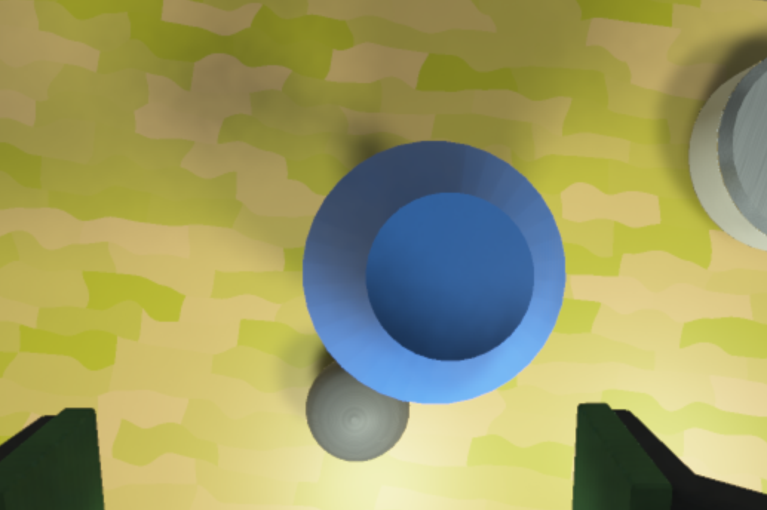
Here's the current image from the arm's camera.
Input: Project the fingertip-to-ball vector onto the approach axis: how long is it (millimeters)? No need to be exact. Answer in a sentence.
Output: Counting only the direction the gripper points, the ball is ahead of the jaw tips by 123 mm.
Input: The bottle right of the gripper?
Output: yep
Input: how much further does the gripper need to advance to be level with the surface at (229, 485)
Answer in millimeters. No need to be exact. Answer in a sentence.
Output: Measured along the approach axis, the fingertips are short of the surface at (229, 485) by 158 mm.
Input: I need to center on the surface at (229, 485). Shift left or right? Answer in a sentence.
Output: Relative to the gripper, the surface at (229, 485) is on the left.
